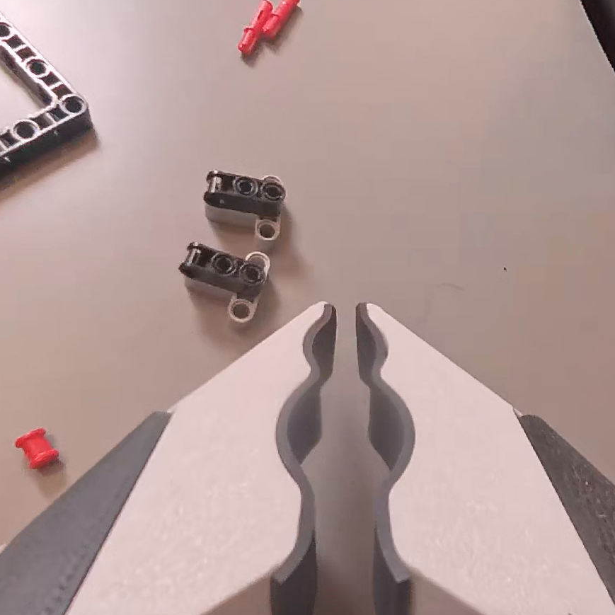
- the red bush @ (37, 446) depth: 144 mm
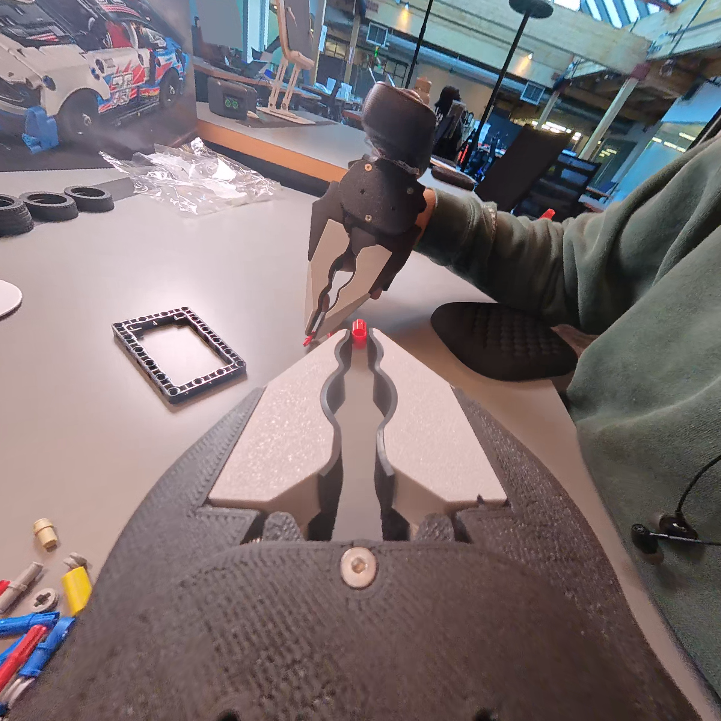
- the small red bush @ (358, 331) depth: 144 mm
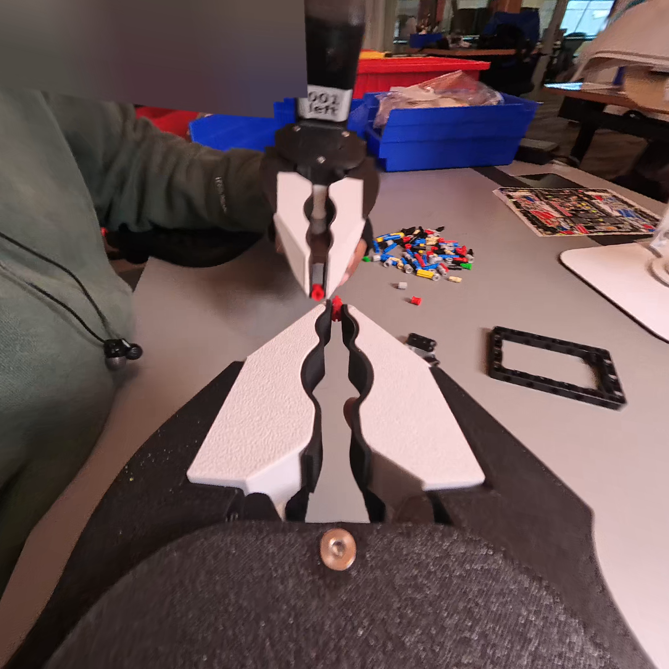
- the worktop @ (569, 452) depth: 195 mm
